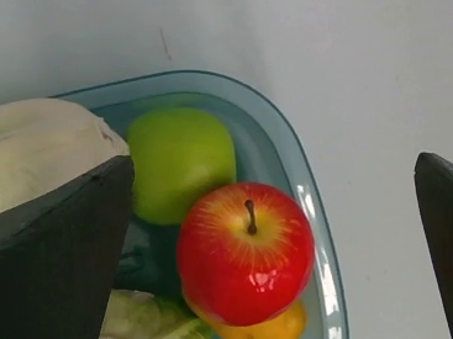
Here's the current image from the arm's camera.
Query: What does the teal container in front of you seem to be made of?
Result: Probably plastic
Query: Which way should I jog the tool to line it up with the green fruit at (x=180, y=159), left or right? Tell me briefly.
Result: Left, judging by the image.
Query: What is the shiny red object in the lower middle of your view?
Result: It is a red apple with a short dark stem.
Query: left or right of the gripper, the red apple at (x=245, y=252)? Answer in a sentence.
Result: The answer is left.
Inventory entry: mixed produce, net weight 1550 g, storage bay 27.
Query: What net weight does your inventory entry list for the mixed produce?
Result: 1550 g
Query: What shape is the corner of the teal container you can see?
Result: The corner is smoothly rounded.
